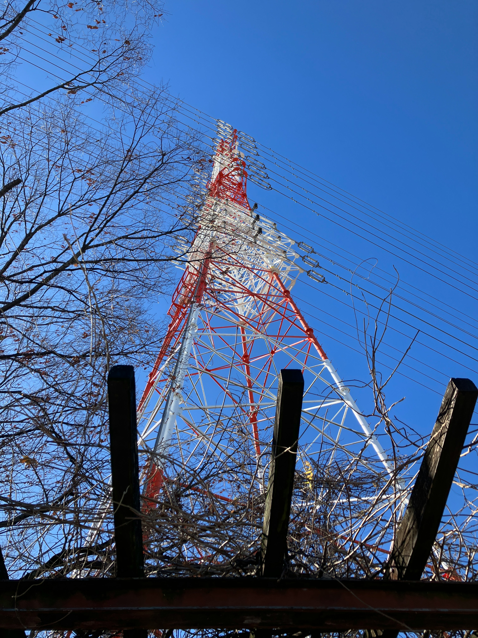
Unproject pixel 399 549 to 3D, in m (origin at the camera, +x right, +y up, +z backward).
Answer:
(0.70, -1.00, -1.88)

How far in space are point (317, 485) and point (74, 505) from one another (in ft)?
4.13

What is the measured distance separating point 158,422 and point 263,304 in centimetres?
328

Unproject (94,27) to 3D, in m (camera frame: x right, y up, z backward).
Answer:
(-1.49, 3.01, -4.48)

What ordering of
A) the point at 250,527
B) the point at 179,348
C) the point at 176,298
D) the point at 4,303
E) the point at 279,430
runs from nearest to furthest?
the point at 279,430 → the point at 250,527 → the point at 4,303 → the point at 179,348 → the point at 176,298

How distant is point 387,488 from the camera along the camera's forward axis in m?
2.00

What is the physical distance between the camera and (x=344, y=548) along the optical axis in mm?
2205

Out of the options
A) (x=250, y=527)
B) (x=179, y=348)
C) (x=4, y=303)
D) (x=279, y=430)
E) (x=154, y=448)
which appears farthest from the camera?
(x=179, y=348)

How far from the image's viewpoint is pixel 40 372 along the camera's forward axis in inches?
136

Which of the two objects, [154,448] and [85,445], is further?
[154,448]

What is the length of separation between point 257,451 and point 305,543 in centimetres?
101

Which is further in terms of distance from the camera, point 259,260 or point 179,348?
point 259,260

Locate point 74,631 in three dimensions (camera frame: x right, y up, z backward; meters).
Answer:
(-0.71, -1.36, -1.89)

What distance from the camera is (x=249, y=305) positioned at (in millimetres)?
8164

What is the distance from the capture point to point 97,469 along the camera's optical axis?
8.30 feet

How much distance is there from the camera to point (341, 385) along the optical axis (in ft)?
8.34

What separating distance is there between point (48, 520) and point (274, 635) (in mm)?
1236

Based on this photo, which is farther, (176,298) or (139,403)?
(176,298)

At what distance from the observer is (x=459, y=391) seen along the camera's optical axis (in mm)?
1623

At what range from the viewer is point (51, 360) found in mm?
3582

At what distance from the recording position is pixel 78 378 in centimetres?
299

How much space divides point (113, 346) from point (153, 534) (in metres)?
1.96

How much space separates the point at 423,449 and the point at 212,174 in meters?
7.30
